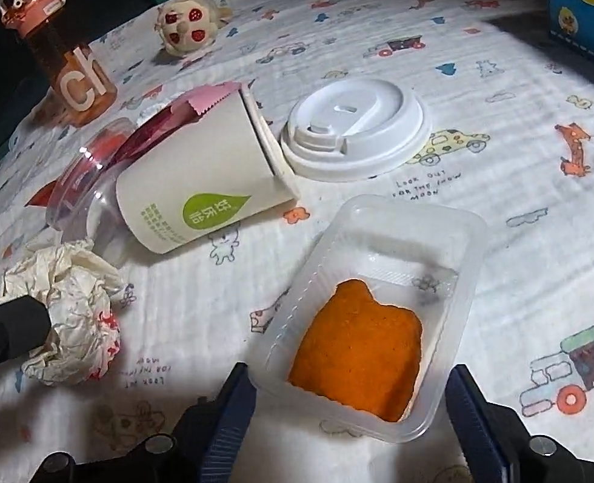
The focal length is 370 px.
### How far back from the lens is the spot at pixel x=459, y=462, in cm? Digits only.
9.7

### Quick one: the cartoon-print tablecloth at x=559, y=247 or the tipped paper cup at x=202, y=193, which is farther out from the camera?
tipped paper cup

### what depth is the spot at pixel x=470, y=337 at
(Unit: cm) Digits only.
12.2

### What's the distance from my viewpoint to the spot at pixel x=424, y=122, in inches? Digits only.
8.0

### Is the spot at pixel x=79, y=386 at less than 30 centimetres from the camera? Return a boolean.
True

